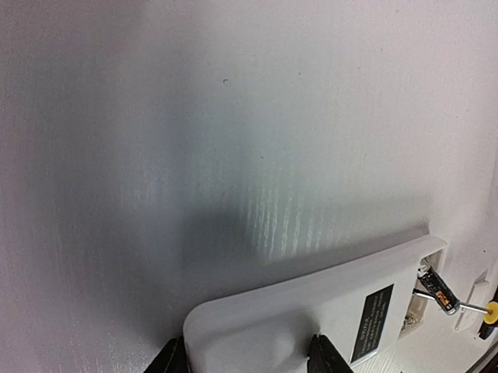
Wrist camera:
With the gripper as reference, the black label at pixel (x=377, y=301) sits to the right.
